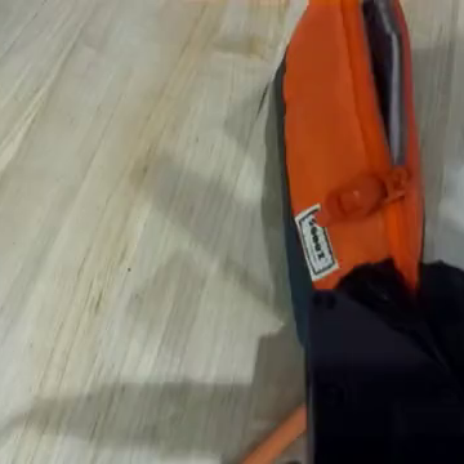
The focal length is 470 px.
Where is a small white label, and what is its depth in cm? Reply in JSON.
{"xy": [320, 257], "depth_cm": 21.6}
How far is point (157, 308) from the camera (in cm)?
26.8
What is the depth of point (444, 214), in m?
0.319
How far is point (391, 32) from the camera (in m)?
0.219
